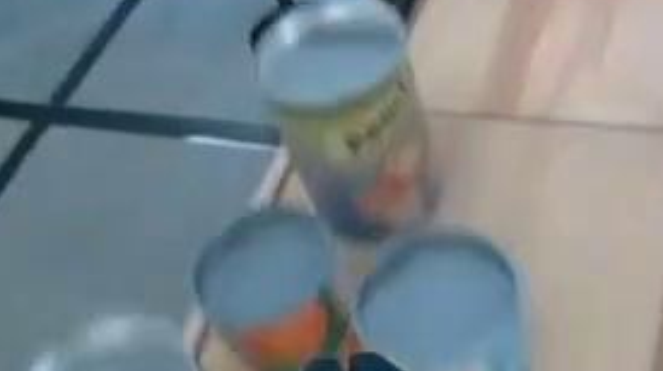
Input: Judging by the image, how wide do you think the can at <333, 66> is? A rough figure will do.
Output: 0.06 m.
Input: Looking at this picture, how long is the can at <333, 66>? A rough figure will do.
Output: 0.11 m.
